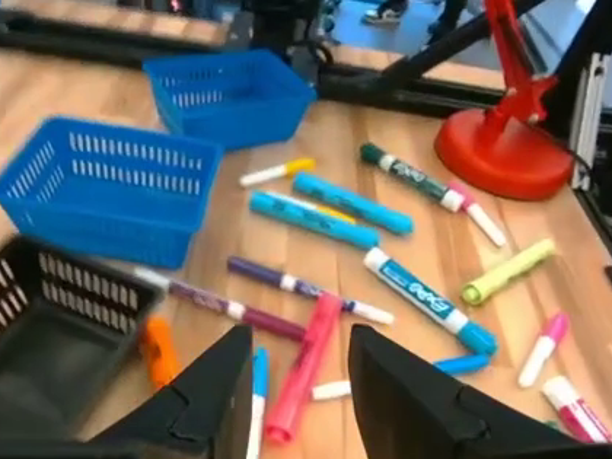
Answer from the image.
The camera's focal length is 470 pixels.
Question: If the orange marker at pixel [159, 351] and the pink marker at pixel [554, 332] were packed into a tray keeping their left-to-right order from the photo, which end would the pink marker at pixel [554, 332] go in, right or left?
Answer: Right.

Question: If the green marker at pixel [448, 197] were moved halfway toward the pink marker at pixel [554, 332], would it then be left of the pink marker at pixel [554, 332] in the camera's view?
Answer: Yes.

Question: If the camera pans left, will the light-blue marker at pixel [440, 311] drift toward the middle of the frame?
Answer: No.

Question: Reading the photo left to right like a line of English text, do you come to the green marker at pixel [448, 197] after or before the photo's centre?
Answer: After.

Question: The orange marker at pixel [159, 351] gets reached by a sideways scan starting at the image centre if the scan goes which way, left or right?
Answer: Left.

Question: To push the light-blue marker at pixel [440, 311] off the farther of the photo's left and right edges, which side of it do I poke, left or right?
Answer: Right.

